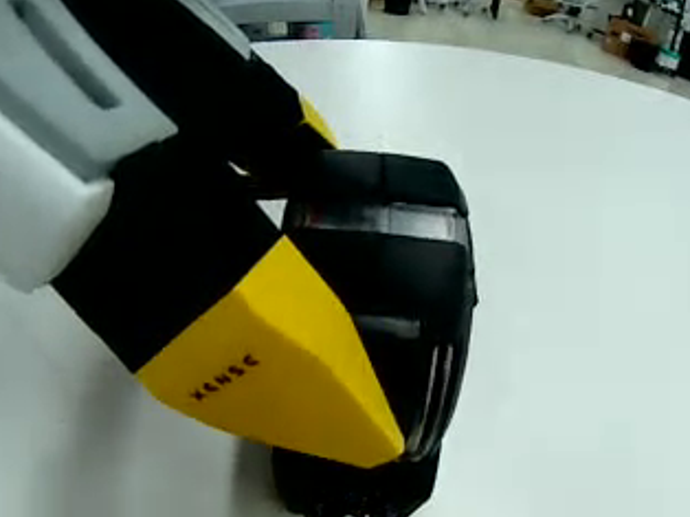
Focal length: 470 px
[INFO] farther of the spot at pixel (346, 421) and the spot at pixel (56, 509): spot at pixel (56, 509)
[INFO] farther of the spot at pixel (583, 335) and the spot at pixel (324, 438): spot at pixel (583, 335)
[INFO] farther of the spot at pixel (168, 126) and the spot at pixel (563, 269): spot at pixel (563, 269)
